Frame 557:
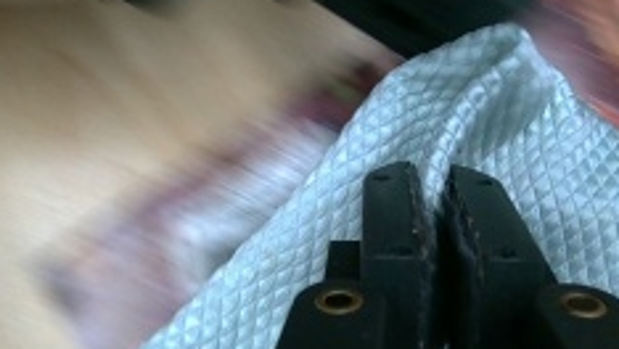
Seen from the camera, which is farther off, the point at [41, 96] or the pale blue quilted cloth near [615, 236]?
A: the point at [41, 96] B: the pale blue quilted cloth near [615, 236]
A
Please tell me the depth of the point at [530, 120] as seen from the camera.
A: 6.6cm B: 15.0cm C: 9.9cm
C
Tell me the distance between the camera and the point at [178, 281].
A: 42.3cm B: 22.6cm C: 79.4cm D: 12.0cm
D
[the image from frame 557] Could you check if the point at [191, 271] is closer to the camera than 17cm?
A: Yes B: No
A
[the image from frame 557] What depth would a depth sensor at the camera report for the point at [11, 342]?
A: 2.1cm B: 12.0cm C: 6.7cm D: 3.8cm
B
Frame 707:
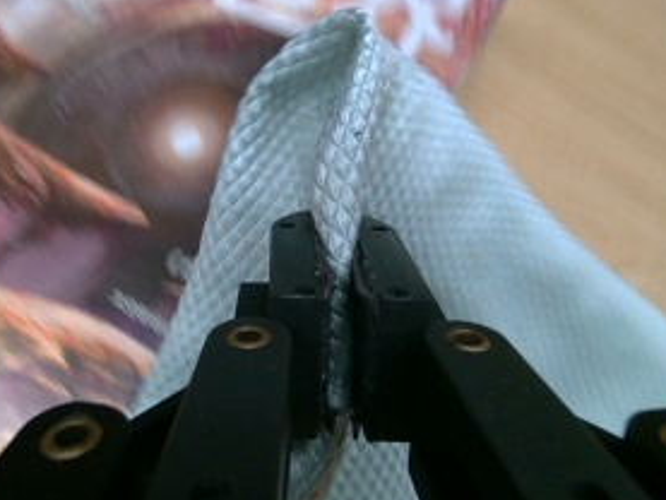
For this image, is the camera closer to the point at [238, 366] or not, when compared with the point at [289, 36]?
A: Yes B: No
A
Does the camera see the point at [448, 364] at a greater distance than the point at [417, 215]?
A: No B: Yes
A
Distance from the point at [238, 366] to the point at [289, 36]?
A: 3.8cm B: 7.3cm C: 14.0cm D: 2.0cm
C
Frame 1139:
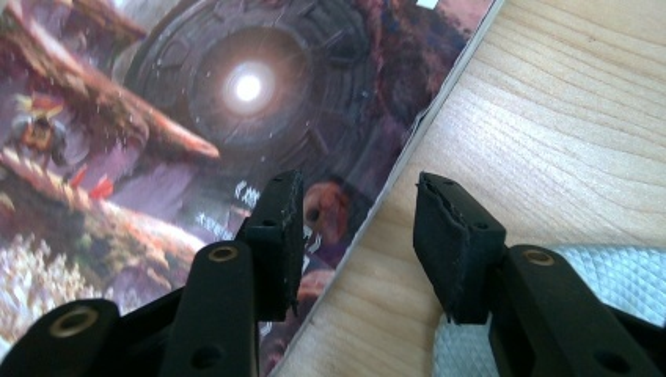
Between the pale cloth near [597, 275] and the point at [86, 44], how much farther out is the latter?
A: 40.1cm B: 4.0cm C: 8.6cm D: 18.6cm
B
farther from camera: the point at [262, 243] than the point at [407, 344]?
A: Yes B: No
B
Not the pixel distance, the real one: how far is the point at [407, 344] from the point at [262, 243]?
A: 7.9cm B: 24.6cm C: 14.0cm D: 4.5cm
A
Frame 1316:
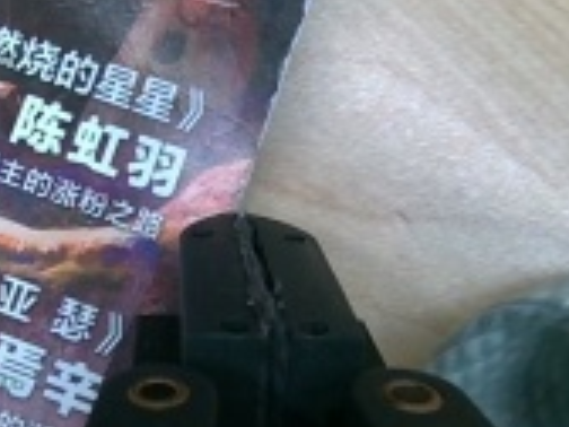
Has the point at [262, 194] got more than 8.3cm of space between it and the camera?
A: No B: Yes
B
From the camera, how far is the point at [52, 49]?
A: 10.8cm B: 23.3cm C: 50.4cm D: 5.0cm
A
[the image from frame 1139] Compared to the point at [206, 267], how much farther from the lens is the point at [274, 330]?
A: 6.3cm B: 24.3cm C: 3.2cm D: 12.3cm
A
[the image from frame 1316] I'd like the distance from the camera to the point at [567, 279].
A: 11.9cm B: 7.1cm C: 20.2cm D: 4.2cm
A
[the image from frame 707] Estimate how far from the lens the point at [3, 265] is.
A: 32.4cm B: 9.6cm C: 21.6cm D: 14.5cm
D
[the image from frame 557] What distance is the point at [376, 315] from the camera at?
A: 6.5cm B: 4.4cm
A
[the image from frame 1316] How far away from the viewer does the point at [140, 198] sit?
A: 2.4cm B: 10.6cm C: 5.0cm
B
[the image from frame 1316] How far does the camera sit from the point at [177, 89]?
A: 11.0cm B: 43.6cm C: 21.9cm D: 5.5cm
A
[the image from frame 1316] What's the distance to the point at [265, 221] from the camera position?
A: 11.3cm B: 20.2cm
A
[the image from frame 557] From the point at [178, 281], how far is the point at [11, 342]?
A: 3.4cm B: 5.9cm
A
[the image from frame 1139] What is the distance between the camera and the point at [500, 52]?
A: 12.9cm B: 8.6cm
A
